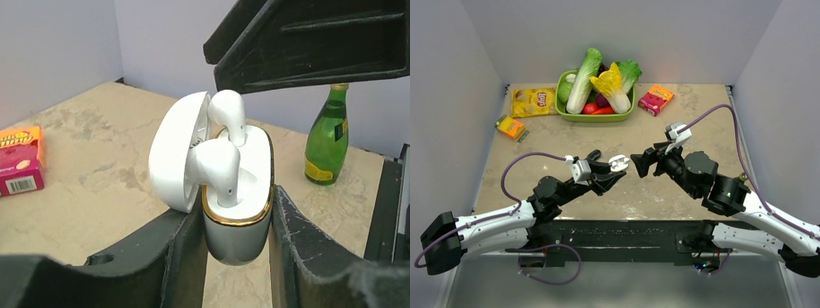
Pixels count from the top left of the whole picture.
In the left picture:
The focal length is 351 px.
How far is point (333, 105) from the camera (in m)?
0.550
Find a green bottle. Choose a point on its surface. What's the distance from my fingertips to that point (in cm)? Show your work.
Where the fingertips would meet: pixel (239, 193), depth ≈ 14.8 cm
Green bottle: pixel (327, 136), depth ≈ 55.5 cm
Forward = object depth - fingertip depth = 55.5 - 14.8 = 40.7 cm
Right of the fingertips ≈ 11.8 cm
Down from the fingertips ≈ -2.4 cm
Distance = sqrt(forward^2 + right^2 + down^2) = sqrt(40.7^2 + 11.8^2 + (-2.4)^2) = 42.4 cm
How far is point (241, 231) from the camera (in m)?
0.104
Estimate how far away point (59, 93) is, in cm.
78.3
